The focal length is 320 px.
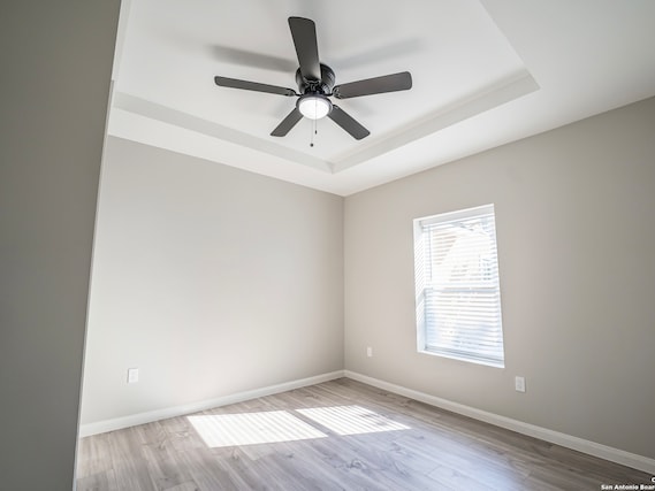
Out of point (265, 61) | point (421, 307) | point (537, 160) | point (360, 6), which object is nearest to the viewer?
point (360, 6)

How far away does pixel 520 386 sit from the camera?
106 inches

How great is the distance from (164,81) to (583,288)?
352 cm

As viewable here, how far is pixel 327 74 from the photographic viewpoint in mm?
2131

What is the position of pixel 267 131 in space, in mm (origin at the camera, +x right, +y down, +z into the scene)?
(-578, -1103, 3083)

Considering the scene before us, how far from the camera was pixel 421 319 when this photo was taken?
3.58m

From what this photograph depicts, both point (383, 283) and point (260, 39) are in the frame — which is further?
point (383, 283)

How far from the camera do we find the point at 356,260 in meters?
4.39

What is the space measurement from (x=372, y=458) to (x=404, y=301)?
69.7 inches

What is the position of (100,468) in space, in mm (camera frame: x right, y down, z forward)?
(-1518, 1498, 2147)

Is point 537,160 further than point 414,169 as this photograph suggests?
No

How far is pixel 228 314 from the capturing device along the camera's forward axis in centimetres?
342

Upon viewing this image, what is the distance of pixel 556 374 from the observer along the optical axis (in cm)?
250

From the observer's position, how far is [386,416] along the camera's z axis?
299 centimetres

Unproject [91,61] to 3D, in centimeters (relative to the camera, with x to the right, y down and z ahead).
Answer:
(-68, -53, 93)

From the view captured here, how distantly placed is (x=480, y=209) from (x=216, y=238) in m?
2.75

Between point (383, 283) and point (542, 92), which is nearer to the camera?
point (542, 92)

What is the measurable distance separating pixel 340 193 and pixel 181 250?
90.7 inches

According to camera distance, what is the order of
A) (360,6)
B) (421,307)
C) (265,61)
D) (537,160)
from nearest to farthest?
(360,6) → (265,61) → (537,160) → (421,307)

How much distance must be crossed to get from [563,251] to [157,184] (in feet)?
12.0

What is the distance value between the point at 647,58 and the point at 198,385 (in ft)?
14.0

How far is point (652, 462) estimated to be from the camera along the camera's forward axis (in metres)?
2.04

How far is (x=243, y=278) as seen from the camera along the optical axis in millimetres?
3589
